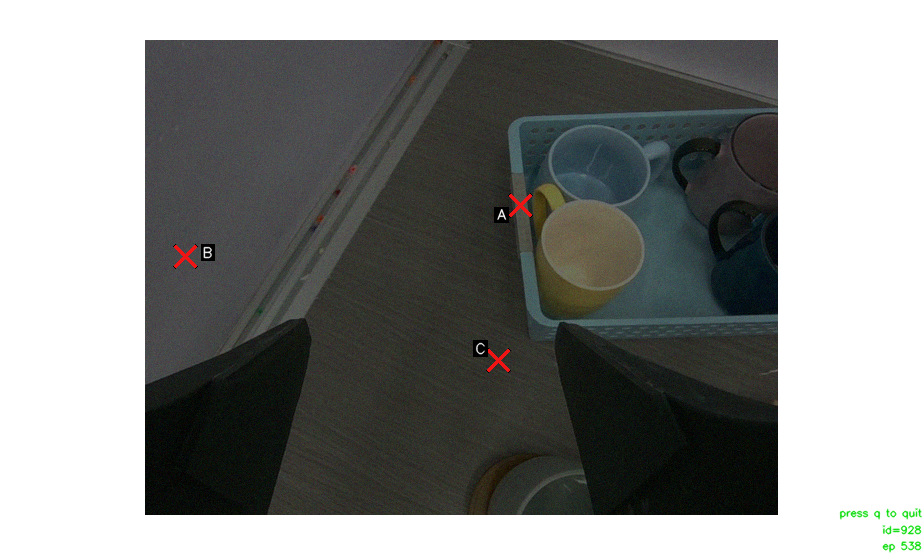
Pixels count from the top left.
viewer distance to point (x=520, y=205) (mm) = 374
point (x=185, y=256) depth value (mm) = 359
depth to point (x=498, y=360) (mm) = 407
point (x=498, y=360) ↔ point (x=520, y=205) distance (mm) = 146
